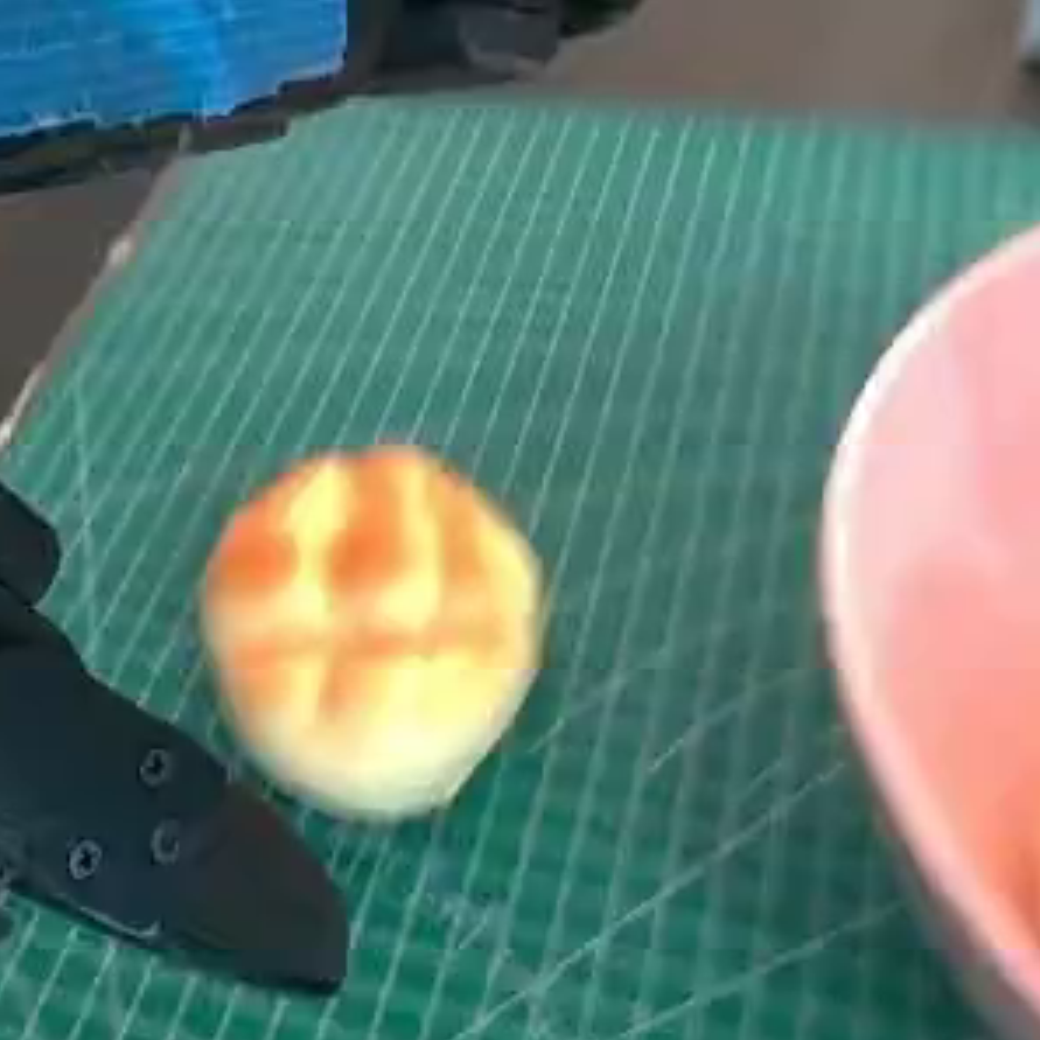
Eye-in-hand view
open gripper how much for the round bun at [372, 628] in centimeters?
Answer:
7.5 centimeters.
How far from the camera would you say the round bun at [372, 628] is in centimeters?
Answer:
28.5 centimeters.
